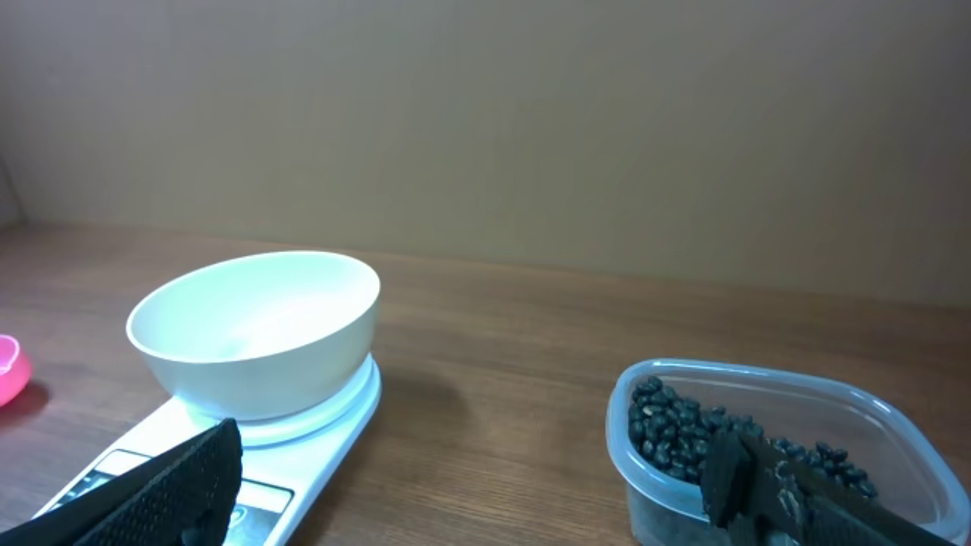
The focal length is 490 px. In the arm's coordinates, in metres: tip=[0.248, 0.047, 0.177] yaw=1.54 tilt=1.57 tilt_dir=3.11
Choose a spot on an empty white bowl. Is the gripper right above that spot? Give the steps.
Empty white bowl: at (255, 329)
Going straight down, the gripper lands: below the image
Gap right in the image ≈ -0.190 m
Gap up in the image ≈ 0.274 m
Image right, in the arm's axes = (cos(yaw), sin(yaw)) = (cos(1.54), sin(1.54)) = (0.031, 1.000)
Image up, in the arm's axes = (-sin(yaw), cos(yaw)) = (-1.000, 0.031)
Move = gap right × image right + gap up × image up = -0.190 × (0.031, 1.000) + 0.274 × (-1.000, 0.031) = (-0.280, -0.182) m
Goal = tip + move = (0.248, 0.047) + (-0.280, -0.182) = (-0.032, -0.135) m
Distance to move = √((-0.280)² + (-0.182)²) = 0.334 m
Lined up (within 0.02 m)? 0.334 ≥ 0.02, so no
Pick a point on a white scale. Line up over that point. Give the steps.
White scale: at (310, 440)
Going straight down, the gripper lands: below the image
Gap right in the image ≈ -0.117 m
Gap up in the image ≈ 0.177 m
Image right, in the arm's axes = (cos(yaw), sin(yaw)) = (cos(1.54), sin(1.54)) = (0.031, 1.000)
Image up, in the arm's axes = (-sin(yaw), cos(yaw)) = (-1.000, 0.031)
Move = gap right × image right + gap up × image up = -0.117 × (0.031, 1.000) + 0.177 × (-1.000, 0.031) = (-0.181, -0.112) m
Goal = tip + move = (0.248, 0.047) + (-0.181, -0.112) = (0.067, -0.065) m
Distance to move = √((-0.181)² + (-0.112)²) = 0.213 m
Lined up to begin with (within 0.02 m)? 0.213 ≥ 0.02, so no
